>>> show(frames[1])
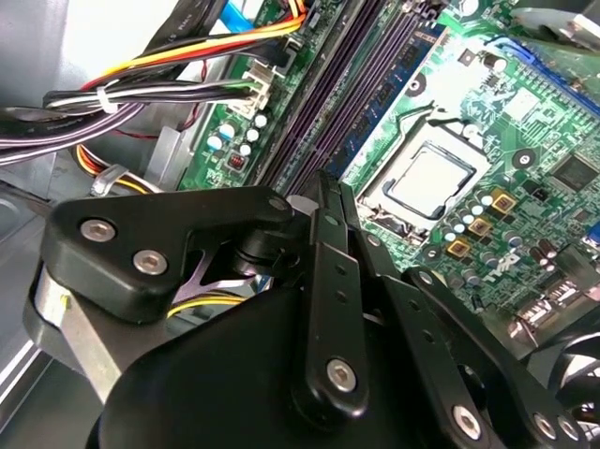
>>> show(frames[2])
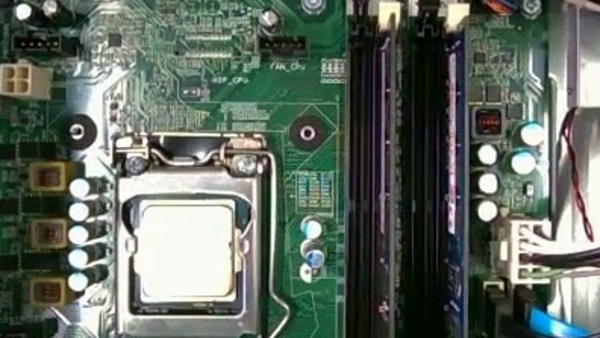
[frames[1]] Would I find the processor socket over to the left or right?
right
